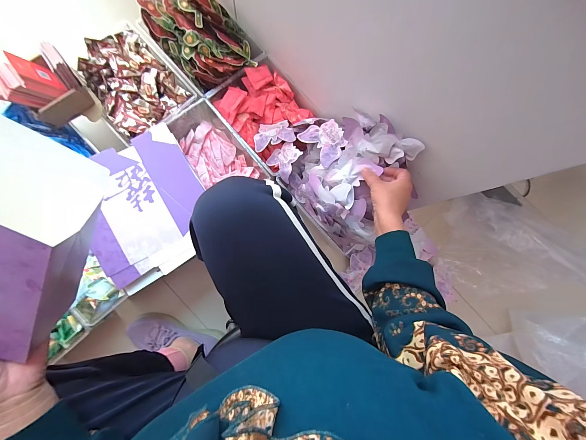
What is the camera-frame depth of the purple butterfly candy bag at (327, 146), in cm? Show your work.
Opposite edges: (310, 125), (339, 158)
Actual size parallel to the image plane ≈ 9.3 cm
Size in the image = √((339 − 310)² + (158 − 125)²) = 44 px
Focal length ≈ 260 px
Depth = focal length × actual size ÷ size in the image = 260 × 9.3 ÷ 44 = 55.0 cm
